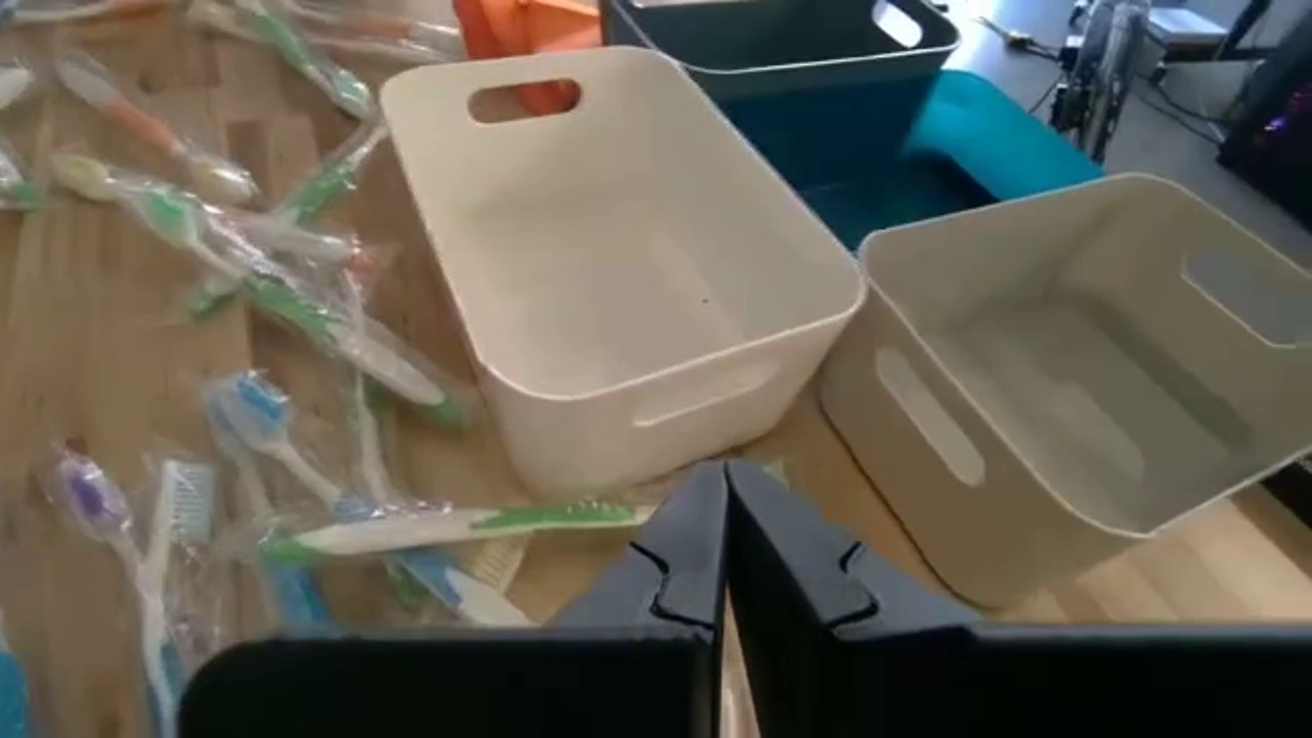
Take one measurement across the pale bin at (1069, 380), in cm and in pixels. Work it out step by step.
Actual size ≈ 15.3 cm
Edges: (998, 205), (1157, 531)
Apparent size = sqrt((1157 - 998)^2 + (531 - 205)^2) = 363 px
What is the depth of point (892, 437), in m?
0.25
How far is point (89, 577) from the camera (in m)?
0.21
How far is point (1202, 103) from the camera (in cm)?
256.4
